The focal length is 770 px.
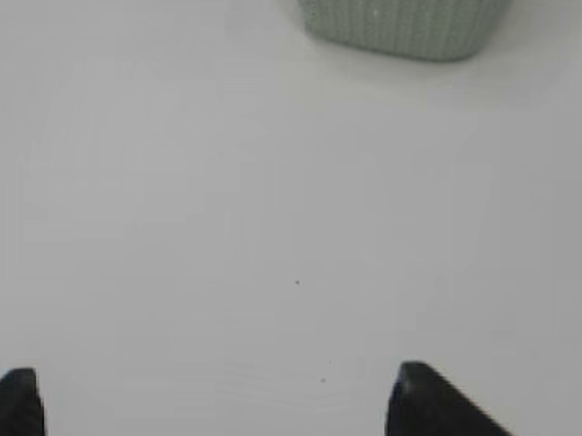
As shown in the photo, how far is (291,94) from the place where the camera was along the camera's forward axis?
50.0 cm

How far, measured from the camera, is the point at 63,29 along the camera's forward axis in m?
0.542

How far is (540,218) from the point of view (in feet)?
1.434

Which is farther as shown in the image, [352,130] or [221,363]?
[352,130]

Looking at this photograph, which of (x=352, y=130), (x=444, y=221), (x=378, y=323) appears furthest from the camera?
(x=352, y=130)

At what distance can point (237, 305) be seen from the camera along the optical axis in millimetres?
399

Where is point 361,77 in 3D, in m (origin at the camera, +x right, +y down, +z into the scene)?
(0.046, -0.092, 0.510)

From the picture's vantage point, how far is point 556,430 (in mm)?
361

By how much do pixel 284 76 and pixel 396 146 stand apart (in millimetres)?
93

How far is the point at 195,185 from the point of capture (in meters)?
0.450

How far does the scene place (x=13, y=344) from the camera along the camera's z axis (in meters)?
0.383

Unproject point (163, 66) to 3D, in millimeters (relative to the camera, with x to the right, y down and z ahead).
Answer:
(-86, -103, 517)

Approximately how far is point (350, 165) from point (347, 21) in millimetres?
105

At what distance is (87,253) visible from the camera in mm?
419

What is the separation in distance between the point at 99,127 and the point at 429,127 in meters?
0.205

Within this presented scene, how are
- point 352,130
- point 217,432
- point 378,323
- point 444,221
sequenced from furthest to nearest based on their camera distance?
point 352,130, point 444,221, point 378,323, point 217,432

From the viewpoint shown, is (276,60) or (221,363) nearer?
(221,363)

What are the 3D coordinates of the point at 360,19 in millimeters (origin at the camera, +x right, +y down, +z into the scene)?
(43, -126, 499)

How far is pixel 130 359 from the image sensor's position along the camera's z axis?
378mm

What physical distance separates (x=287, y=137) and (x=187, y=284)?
12.2 cm

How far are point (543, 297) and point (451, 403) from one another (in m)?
0.319

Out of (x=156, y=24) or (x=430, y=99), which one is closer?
(x=430, y=99)

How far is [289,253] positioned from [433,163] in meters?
0.107
